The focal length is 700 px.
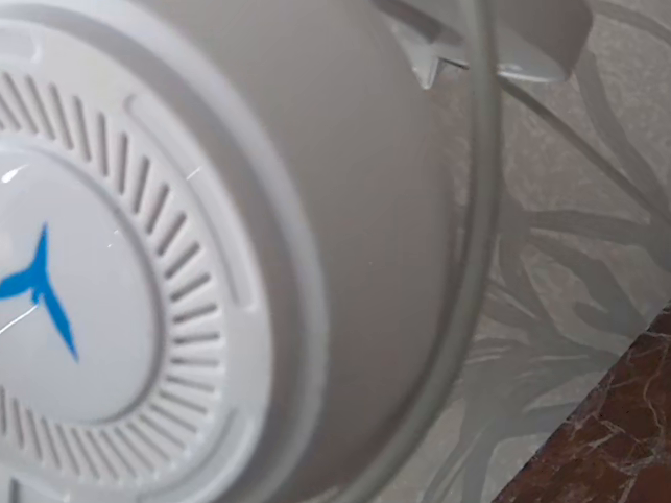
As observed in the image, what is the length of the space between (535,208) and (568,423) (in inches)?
7.77

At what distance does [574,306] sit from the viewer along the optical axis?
0.780m

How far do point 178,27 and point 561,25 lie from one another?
0.067 metres

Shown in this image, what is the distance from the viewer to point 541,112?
0.768 metres

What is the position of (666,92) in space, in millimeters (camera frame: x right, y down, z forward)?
(322, -157, 802)

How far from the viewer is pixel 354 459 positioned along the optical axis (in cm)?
10.7

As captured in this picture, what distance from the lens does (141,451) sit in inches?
3.86

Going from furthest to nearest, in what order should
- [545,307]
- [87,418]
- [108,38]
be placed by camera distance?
[545,307], [87,418], [108,38]

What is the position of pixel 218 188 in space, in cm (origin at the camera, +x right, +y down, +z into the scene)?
(-1.4, -0.7, 8.0)

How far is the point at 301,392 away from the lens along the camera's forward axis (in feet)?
0.300

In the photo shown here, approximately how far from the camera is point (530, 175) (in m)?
0.770

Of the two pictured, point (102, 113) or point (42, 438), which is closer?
point (102, 113)

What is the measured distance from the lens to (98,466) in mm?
103

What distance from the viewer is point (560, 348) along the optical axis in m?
0.777

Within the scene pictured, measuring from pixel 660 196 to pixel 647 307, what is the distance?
10.4 centimetres

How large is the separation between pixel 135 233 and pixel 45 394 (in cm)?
3.2

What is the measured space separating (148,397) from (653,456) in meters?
0.557

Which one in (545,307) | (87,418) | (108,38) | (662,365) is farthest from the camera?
(545,307)

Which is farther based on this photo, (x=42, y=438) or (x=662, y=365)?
(x=662, y=365)

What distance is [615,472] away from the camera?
0.600 m

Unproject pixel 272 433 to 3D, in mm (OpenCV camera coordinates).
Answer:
(-9, 21, 92)

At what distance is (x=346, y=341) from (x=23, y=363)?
0.049m
